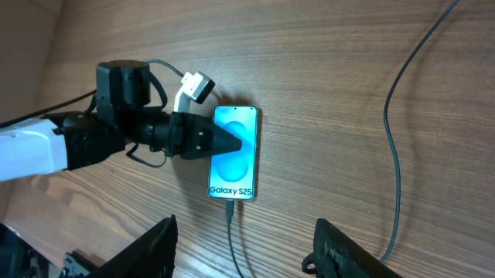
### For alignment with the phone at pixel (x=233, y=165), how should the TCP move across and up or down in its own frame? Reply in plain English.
The in-plane displacement from the gripper axis to the phone at pixel (x=233, y=165) amounts to 2.0 centimeters left and 12.7 centimeters down.

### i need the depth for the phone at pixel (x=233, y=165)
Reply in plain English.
The photo places the phone at pixel (x=233, y=165) at a depth of 38.6 centimeters.

